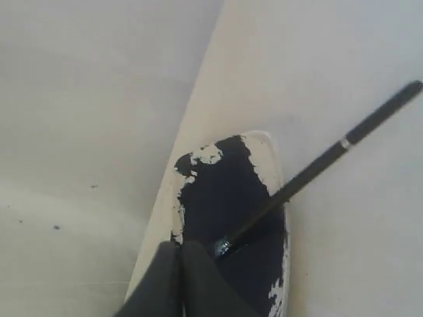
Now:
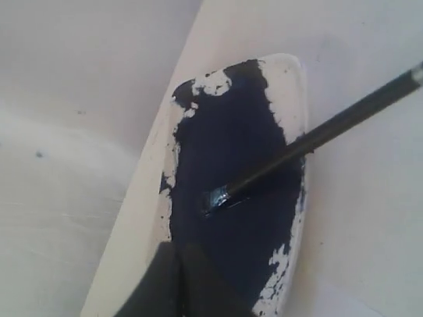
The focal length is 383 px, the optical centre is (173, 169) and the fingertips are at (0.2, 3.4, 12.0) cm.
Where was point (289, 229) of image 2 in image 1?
[281, 265]
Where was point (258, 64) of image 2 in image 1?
[241, 138]
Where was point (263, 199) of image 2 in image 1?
[257, 244]
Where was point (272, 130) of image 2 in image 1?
[258, 187]
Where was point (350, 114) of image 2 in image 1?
[311, 167]
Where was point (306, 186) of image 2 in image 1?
[288, 228]
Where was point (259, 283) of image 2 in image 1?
[263, 316]
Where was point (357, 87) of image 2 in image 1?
[314, 151]
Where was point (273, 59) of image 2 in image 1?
[251, 135]
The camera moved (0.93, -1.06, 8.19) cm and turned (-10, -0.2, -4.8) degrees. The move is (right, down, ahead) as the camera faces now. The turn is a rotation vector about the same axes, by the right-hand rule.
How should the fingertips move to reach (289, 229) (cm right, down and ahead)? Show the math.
Same point in image 1: (281, 265)
Lens distortion: small
With the camera's turn undone = (281, 265) rotated by (10, 0.2, 4.8) degrees = (274, 205)
Parallax in y = 205 - 229 = -24 px
Pixels from centre = 205 - 169 = 36 px
Depth = (focal length * move down - pixels from centre * move ahead) / parallax = (383 * (-1.06) - 36 * 8.19) / (-24) = (-405.98 - 294.84) / (-24) = -700.82 / (-24) = 29.2 cm
Right of the camera = (x - centre x) * depth / focal length = (289 - 173) * 29.2 / 383 = 8.8 cm
Down from the camera = (y - centre y) * depth / focal length = (229 - 169) * 29.2 / 383 = 4.6 cm
Offset = (right, down, depth) - fingertips = (8.8, 4.6, 29.2) - (0.2, 3.4, 12.0) = (8.6, 1.2, 17.2) cm
Is that point where the fingertips would close? no
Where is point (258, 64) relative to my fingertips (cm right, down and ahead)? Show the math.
Same point in image 1: (241, 138)
Lens distortion: small
With the camera's turn undone = (241, 138) rotated by (10, 0.2, 4.8) degrees = (250, 75)
Parallax in y = 75 - 64 = 11 px
Pixels from centre = 75 - 169 = -94 px
Depth = (focal length * move down - pixels from centre * move ahead) / parallax = (383 * (-1.06) - (-94) * 8.19) / 11 = (-405.98 - (-769.86)) / 11 = 363.88 / 11 = 33.1 cm
Right of the camera = (x - centre x) * depth / focal length = (258 - 173) * 33.1 / 383 = 7.3 cm
Down from the camera = (y - centre y) * depth / focal length = (64 - 169) * 33.1 / 383 = -9.1 cm
Offset = (right, down, depth) - fingertips = (7.3, -9.1, 33.1) - (0.2, 3.4, 12.0) = (7.1, -12.5, 21.1) cm
Is that point where the fingertips would close? no
